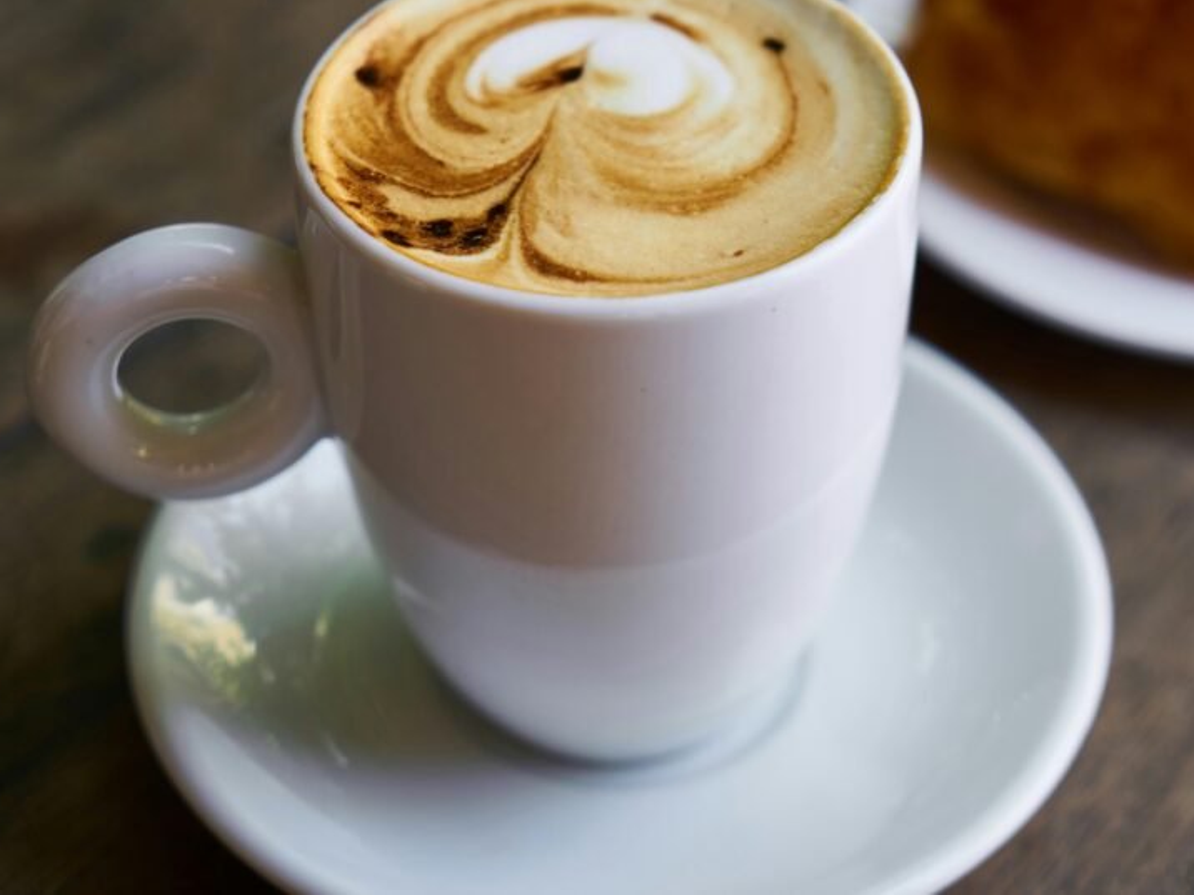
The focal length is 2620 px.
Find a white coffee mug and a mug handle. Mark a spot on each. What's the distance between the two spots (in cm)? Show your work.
White coffee mug: at (536, 449), depth ≈ 31.7 cm
Mug handle: at (157, 302), depth ≈ 32.7 cm
Difference across the image ≈ 5.1 cm
Depth difference = 32.7 - 31.7 = 1.0 cm
Total distance = √(difference across the image² + depth difference²) = √(5.1² + 1.0²) = 5.2 cm
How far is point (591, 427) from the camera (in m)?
0.314
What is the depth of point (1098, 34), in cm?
48.9
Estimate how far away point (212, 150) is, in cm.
48.2
